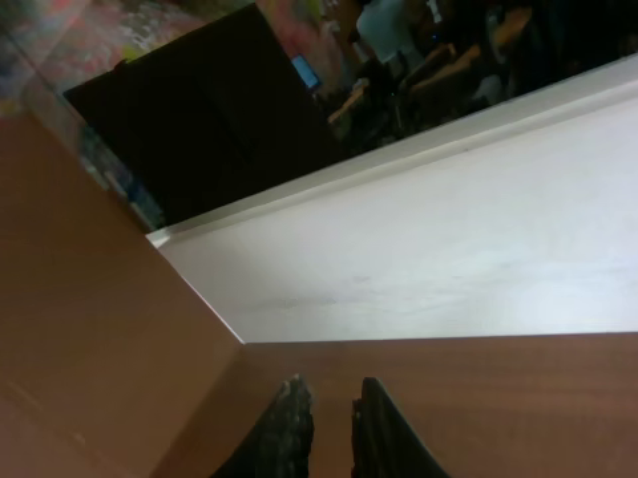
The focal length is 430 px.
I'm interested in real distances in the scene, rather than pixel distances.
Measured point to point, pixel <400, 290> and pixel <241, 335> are 571 millimeters apart.
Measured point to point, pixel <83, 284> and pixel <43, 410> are 256 millimeters apart.
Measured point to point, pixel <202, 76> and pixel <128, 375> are 810 millimeters apart.
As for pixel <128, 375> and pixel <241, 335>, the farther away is pixel <241, 335>.
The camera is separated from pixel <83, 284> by 953 millimeters.
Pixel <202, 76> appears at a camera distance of 1226 millimeters.
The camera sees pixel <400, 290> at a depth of 802 millimeters.
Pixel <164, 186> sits 1094 millimeters from the camera.
